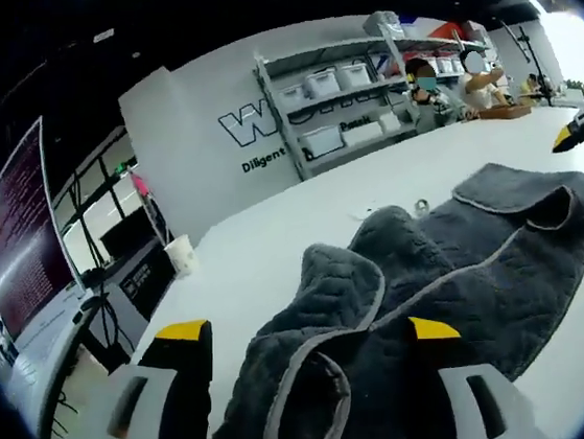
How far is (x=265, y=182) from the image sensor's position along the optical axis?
257.0 cm

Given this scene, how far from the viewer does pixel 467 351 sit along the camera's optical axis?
0.182 feet

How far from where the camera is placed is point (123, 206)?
276.8cm

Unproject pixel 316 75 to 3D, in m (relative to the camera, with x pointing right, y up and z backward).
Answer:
(0.206, 1.360, -1.768)

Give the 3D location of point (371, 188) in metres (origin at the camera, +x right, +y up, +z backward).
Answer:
(0.184, 0.073, -0.489)

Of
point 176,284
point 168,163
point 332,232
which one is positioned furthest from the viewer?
point 168,163

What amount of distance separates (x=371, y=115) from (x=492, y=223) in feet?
8.946

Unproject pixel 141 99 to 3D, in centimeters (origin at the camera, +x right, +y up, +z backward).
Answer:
(-187.5, 147.3, -195.9)

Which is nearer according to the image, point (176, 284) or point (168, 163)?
point (176, 284)

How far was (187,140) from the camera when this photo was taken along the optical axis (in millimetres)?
2273

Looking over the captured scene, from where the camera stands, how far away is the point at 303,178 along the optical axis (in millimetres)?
2492

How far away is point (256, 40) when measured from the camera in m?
2.117

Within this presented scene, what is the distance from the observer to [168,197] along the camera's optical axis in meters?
2.317

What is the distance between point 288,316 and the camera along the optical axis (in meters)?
0.178

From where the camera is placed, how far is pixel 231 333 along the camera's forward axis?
0.236m

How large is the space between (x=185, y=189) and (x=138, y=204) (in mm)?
1220

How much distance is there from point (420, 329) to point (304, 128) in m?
2.657

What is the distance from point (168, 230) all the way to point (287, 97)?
1.967 meters

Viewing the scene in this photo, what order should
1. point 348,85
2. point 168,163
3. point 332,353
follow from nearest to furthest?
point 332,353 < point 348,85 < point 168,163

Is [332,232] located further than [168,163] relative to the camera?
No

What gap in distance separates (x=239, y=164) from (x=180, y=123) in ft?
2.998

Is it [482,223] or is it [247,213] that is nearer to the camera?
[482,223]

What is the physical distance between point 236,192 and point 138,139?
145.1cm
